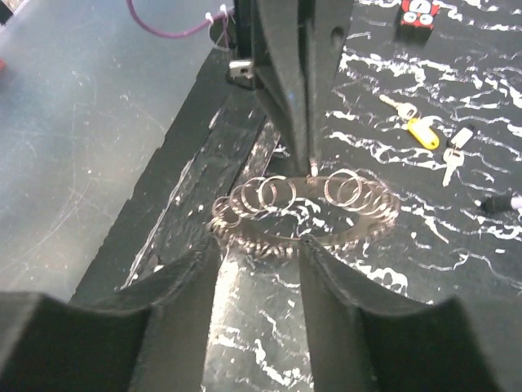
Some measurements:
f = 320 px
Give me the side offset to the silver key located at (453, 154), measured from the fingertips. Just about 25 centimetres to the right.
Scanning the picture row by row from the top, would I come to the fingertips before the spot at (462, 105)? No.
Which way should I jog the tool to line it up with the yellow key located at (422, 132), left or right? I'm going with right.
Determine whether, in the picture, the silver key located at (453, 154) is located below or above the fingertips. The silver key located at (453, 154) appears above the fingertips in the picture.
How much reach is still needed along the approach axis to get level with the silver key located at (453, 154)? That'd be 23 centimetres.
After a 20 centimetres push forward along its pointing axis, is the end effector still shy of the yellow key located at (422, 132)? yes
